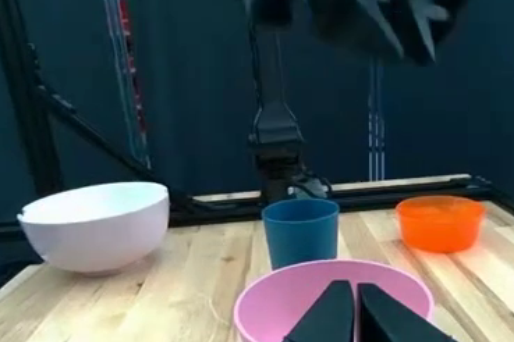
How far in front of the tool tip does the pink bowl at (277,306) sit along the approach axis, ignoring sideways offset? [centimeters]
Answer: Approx. 23 centimeters.
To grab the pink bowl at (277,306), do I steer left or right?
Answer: I'm going with left.
